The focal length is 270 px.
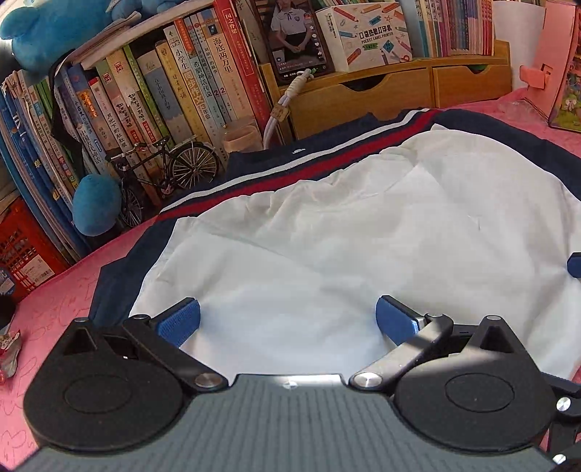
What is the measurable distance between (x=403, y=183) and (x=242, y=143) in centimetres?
20.2

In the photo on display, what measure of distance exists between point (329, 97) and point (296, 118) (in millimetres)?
51

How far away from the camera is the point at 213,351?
0.396ft

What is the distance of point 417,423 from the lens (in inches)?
1.61

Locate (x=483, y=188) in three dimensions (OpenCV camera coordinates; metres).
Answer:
(0.138, -0.034, 0.156)

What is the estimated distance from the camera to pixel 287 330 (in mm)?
130

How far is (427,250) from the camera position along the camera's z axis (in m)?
0.151

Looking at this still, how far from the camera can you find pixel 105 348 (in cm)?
6.4

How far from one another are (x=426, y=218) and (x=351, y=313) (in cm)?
8.4

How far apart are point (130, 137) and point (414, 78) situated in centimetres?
40.4

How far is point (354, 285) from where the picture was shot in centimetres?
14.6

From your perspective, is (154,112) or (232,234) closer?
(232,234)

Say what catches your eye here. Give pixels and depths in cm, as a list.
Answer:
- small model bicycle (163, 174): 32.5 cm

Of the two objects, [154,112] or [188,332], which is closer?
[188,332]

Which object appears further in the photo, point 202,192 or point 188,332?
point 202,192

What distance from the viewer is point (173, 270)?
0.161 meters

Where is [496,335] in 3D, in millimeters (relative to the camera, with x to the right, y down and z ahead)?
(73, 36, 71)

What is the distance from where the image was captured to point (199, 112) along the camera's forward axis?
31.7cm
